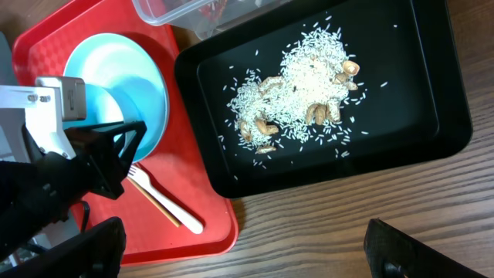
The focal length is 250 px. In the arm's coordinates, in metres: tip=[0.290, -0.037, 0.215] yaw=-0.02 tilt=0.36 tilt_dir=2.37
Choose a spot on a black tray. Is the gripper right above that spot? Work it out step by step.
Black tray: at (412, 114)
Spot straight below the gripper: (294, 135)
Offset right in the picture ≈ 0.123 m
Offset up in the picture ≈ 0.029 m
Picture right, in the arm's axes = (cos(yaw), sin(yaw)) = (cos(-0.02), sin(-0.02)) = (1.000, -0.020)
Picture up, in the arm's axes = (-sin(yaw), cos(yaw)) = (0.020, 1.000)
Move = offset right × picture right + offset up × picture up = 0.123 × (1.000, -0.020) + 0.029 × (0.020, 1.000) = (0.124, 0.027) m
New position = tip + move = (0.290, -0.037) + (0.124, 0.027) = (0.414, -0.010) m
Length of the move = √(0.124² + 0.027²) = 0.127 m
Lined up (within 0.02 m)? 0.127 ≥ 0.02, so no
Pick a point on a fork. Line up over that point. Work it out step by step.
Fork: at (137, 174)
Spot straight below the gripper: (294, 135)
Offset right in the picture ≈ -0.234 m
Offset up in the picture ≈ -0.074 m
Picture right, in the arm's axes = (cos(yaw), sin(yaw)) = (cos(-0.02), sin(-0.02)) = (1.000, -0.020)
Picture up, in the arm's axes = (-sin(yaw), cos(yaw)) = (0.020, 1.000)
Move = offset right × picture right + offset up × picture up = -0.234 × (1.000, -0.020) + (-0.074) × (0.020, 1.000) = (-0.235, -0.069) m
New position = tip + move = (0.290, -0.037) + (-0.235, -0.069) = (0.055, -0.106) m
Length of the move = √((-0.235)² + (-0.069)²) = 0.245 m
Lined up before moving (within 0.02 m)? 0.245 ≥ 0.02, so no
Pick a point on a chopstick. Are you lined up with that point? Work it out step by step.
Chopstick: at (148, 196)
Spot straight below the gripper: (294, 135)
Offset right in the picture ≈ -0.218 m
Offset up in the picture ≈ -0.107 m
Picture right, in the arm's axes = (cos(yaw), sin(yaw)) = (cos(-0.02), sin(-0.02)) = (1.000, -0.020)
Picture up, in the arm's axes = (-sin(yaw), cos(yaw)) = (0.020, 1.000)
Move = offset right × picture right + offset up × picture up = -0.218 × (1.000, -0.020) + (-0.107) × (0.020, 1.000) = (-0.220, -0.103) m
New position = tip + move = (0.290, -0.037) + (-0.220, -0.103) = (0.070, -0.140) m
Length of the move = √((-0.220)² + (-0.103)²) = 0.243 m
Lined up (within 0.02 m)? 0.243 ≥ 0.02, so no
